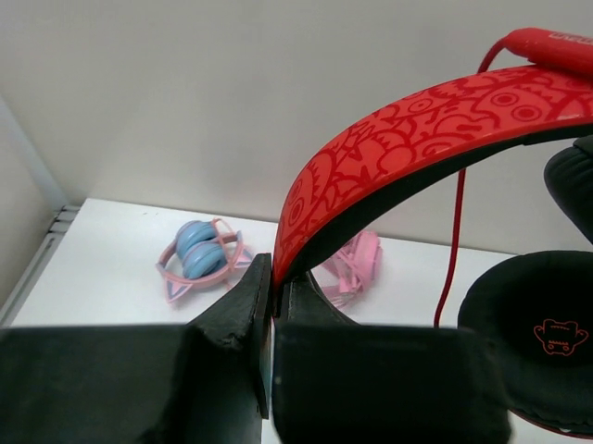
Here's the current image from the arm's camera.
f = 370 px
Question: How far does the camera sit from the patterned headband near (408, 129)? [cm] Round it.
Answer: Its depth is about 9 centimetres.

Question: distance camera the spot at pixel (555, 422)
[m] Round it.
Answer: Maybe 0.15 metres.

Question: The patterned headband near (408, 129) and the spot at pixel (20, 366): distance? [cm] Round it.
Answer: Close to 9 centimetres.

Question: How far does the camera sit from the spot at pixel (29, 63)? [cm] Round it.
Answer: Approximately 55 centimetres.

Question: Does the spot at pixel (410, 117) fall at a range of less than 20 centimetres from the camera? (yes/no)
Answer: Yes.

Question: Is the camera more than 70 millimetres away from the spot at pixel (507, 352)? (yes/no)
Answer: Yes.

